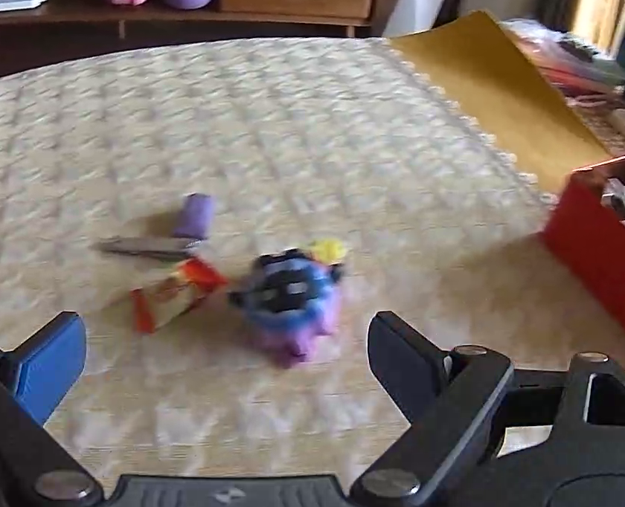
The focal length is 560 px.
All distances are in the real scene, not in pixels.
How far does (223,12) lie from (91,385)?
1579 mm

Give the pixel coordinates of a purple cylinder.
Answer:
(197, 215)

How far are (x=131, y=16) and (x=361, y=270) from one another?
148.3cm

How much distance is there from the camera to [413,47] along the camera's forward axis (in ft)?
2.348

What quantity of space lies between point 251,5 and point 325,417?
5.226ft

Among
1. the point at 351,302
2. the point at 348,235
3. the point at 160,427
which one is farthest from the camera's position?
the point at 348,235

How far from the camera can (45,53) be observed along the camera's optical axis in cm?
159.0

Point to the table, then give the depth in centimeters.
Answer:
(309, 139), 50.3 centimeters

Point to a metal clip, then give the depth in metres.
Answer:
[149, 247], 0.359 metres

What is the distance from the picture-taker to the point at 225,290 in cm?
35.1

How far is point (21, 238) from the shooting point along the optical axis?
0.349 meters

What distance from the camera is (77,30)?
5.635 ft

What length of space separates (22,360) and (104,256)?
0.863 ft

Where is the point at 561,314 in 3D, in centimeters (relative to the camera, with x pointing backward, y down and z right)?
(-38.3, 4.8, 18.5)

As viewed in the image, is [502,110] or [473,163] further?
[502,110]

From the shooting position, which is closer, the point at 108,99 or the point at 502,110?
the point at 108,99

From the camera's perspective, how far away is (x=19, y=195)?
381 mm

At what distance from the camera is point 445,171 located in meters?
0.501

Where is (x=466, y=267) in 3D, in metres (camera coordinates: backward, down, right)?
(-0.407, 0.012, 0.115)

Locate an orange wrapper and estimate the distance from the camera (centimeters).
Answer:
(175, 291), 32.0 centimeters

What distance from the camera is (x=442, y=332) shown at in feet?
1.166
